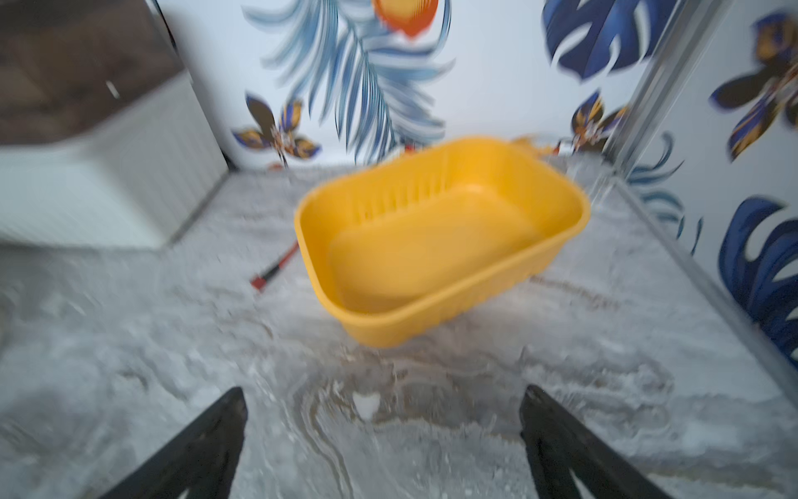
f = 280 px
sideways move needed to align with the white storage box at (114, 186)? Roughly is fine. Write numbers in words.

left: twenty-eight centimetres

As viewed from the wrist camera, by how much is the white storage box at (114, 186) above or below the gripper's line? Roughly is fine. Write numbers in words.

up: one centimetre

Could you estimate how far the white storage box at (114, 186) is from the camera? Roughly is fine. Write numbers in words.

twenty-eight centimetres

